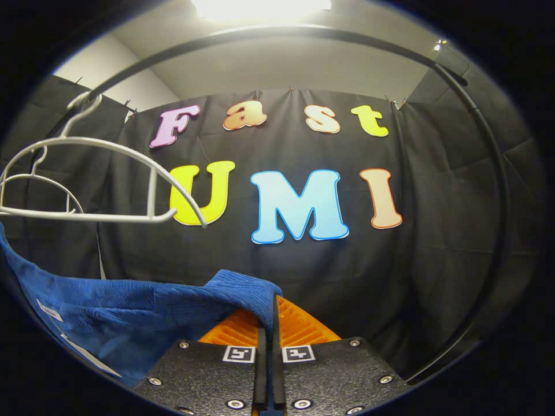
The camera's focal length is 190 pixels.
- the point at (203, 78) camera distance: 177cm
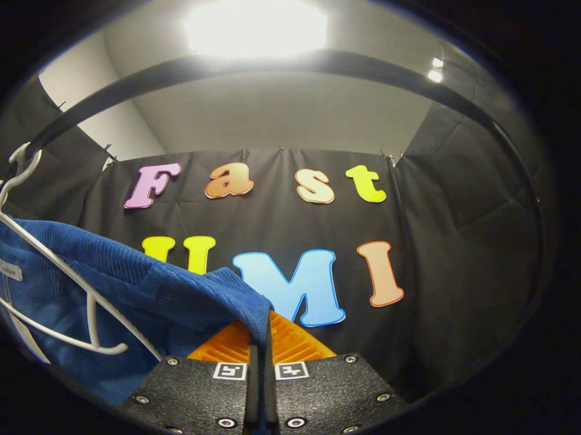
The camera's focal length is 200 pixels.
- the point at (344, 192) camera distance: 99cm
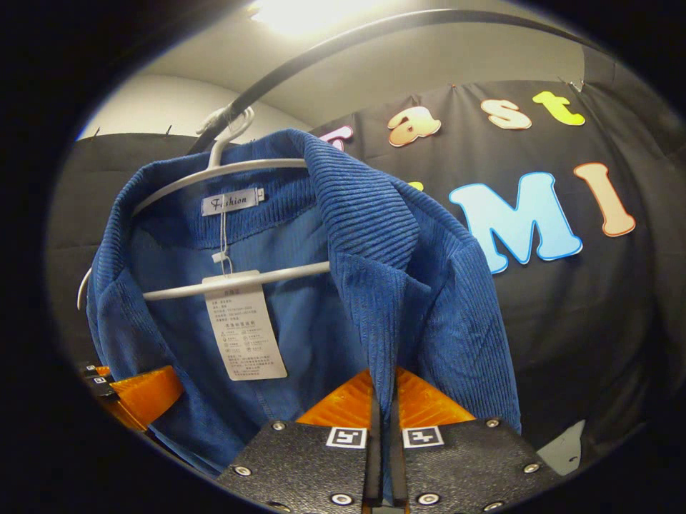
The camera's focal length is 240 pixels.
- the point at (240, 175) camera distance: 16cm
